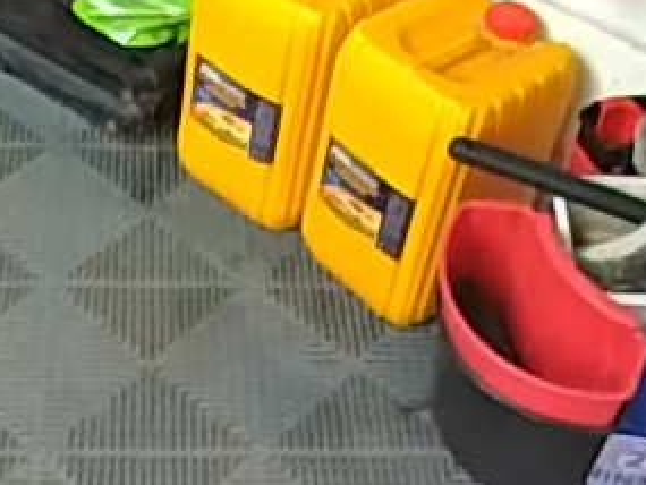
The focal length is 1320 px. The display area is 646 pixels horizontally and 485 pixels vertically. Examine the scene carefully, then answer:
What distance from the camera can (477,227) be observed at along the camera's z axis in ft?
4.621

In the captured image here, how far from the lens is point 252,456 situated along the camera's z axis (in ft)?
5.508

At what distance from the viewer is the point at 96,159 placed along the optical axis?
1.965 metres

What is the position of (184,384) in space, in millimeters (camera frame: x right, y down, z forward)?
(-183, 187, 1743)

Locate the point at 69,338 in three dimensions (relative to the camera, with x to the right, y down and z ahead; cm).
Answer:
(-34.2, 13.1, 176.3)

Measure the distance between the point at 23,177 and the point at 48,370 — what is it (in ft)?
1.135

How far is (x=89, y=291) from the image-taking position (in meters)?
1.817

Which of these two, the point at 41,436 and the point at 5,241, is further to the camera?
the point at 5,241

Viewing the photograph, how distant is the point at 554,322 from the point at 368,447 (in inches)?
16.01

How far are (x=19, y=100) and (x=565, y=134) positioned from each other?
0.857 m

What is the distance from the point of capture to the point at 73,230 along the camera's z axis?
6.185 ft

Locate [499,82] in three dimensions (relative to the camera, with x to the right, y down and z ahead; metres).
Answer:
(0.214, -0.194, 1.615)

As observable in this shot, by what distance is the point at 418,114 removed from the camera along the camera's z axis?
1.591 m

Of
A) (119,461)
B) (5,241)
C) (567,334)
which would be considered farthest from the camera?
(5,241)

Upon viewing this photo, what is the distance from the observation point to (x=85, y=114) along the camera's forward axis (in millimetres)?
1983

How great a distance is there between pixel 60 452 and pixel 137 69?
0.584 metres

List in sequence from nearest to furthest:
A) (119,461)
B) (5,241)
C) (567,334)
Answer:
(567,334), (119,461), (5,241)

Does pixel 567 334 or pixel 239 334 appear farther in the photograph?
pixel 239 334

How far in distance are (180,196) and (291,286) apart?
0.760 feet

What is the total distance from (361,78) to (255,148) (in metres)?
0.236

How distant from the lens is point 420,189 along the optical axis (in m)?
1.645

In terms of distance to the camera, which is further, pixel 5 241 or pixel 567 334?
pixel 5 241

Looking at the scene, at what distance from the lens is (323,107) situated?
1.727m
